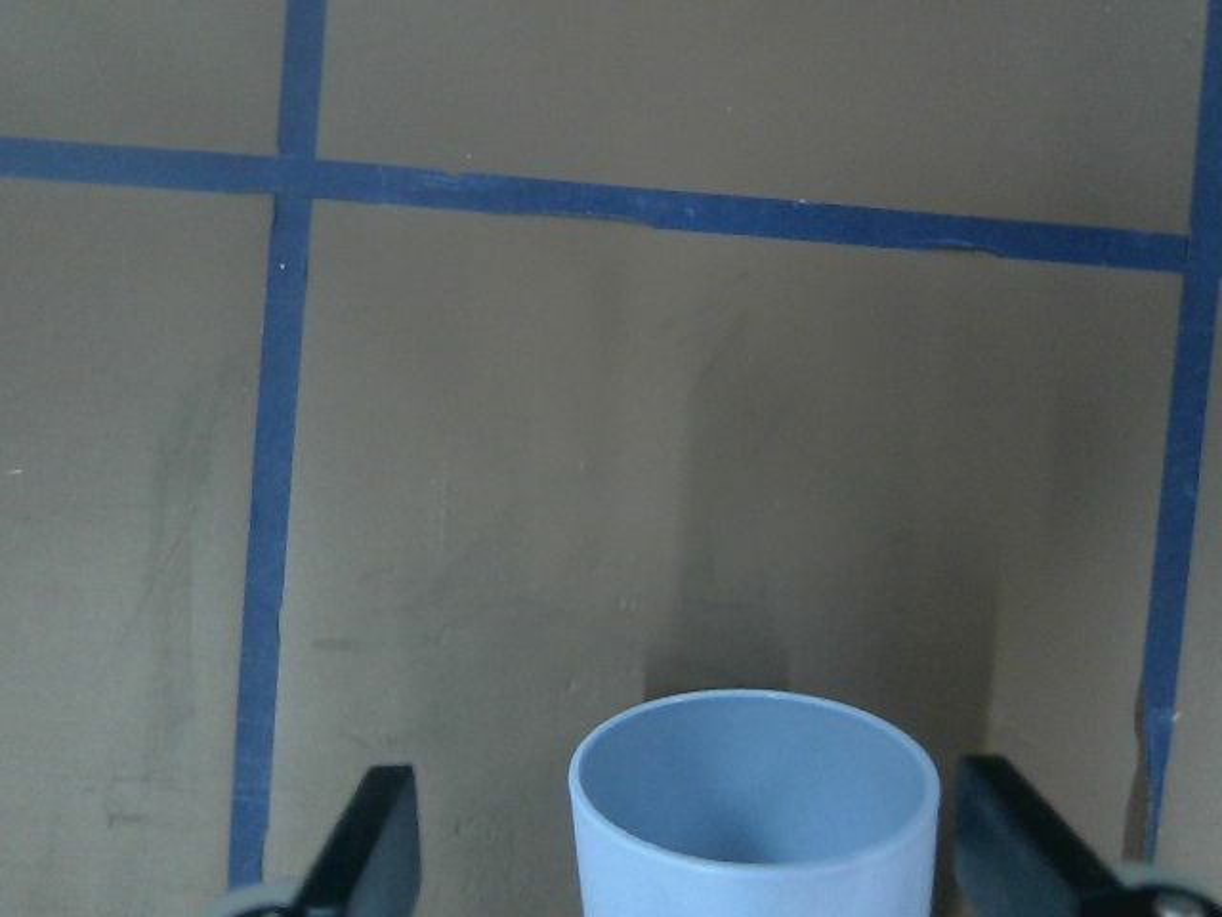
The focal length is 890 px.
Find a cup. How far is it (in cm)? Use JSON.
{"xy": [728, 803], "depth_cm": 23.0}
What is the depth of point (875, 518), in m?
0.23
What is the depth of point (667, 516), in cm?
23.1
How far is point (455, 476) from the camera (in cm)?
22.9
